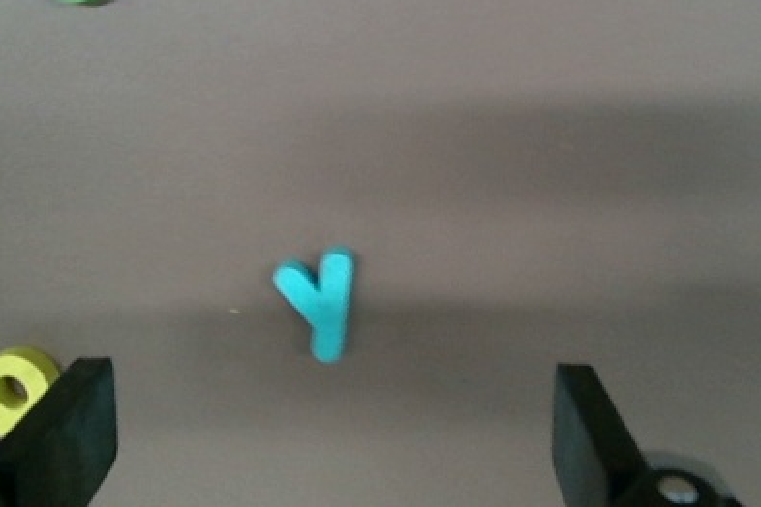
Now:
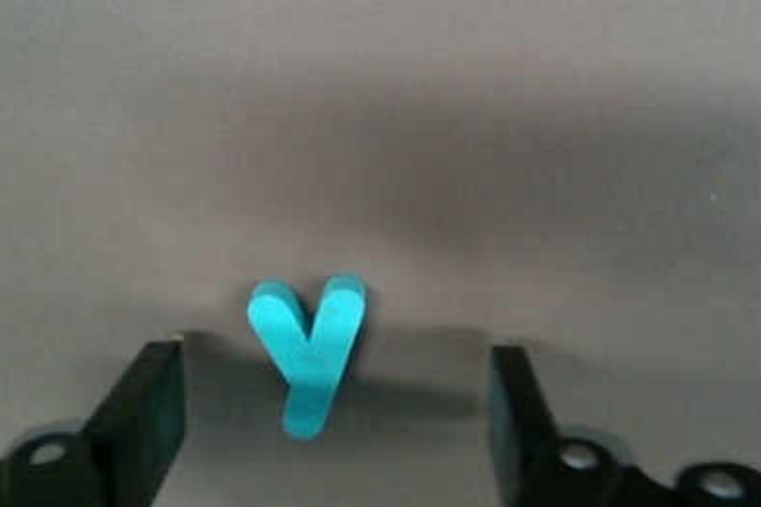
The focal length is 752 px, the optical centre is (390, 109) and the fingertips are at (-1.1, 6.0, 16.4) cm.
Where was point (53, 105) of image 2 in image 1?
[124, 172]
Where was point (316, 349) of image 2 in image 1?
[325, 299]
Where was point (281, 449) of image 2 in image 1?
[316, 369]
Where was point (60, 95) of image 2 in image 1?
[128, 165]
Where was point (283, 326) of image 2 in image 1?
[299, 287]
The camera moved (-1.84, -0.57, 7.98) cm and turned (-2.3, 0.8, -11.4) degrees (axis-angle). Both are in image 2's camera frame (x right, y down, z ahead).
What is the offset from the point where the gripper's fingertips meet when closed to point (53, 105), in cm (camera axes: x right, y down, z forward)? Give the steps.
Same point in image 1: (124, 172)
Lens distortion: small
With the camera's turn undone = (124, 172) rotated by (2.3, -0.8, 11.4) degrees = (108, 87)
Parallax in x = 108 - 53 = 55 px
Pixels from centre = 108 - 390 = -282 px
Depth = (focal length * move right - pixels from centre * move ahead) / parallax = (752 * (-1.84) - (-282) * 7.98) / 55 = (-1383.68 - (-2250.36)) / 55 = 866.68 / 55 = 15.8 cm
Right of the camera = (x - centre x) * depth / focal length = (53 - 390) * 15.8 / 752 = -7.1 cm
Down from the camera = (y - centre y) * depth / focal length = (105 - 109) * 15.8 / 752 = -0.1 cm
From the fingertips = (right, down, depth) - fingertips = (-7.1, -0.1, 15.8) - (-1.1, 6.0, 16.4) = (-6.0, -6.1, -0.6) cm
Between the fingers? no
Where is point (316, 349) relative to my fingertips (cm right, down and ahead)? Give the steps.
Same point in image 1: (325, 299)
Lens distortion: small
With the camera's turn undone = (325, 299) rotated by (2.3, -0.8, 11.4) degrees = (282, 250)
Parallax in y = 250 - 349 = -99 px
Pixels from centre = 250 - 109 = 141 px
Depth = (focal length * move down - pixels from centre * move ahead) / parallax = (752 * (-0.57) - 141 * 7.98) / (-99) = (-428.64 - 1125.18) / (-99) = -1553.82 / (-99) = 15.7 cm
Right of the camera = (x - centre x) * depth / focal length = (316 - 390) * 15.7 / 752 = -1.5 cm
Down from the camera = (y - centre y) * depth / focal length = (349 - 109) * 15.7 / 752 = 5.0 cm
From the fingertips = (right, down, depth) - fingertips = (-1.5, 5.0, 15.7) - (-1.1, 6.0, 16.4) = (-0.4, -1.0, -0.7) cm
Between the fingers? yes
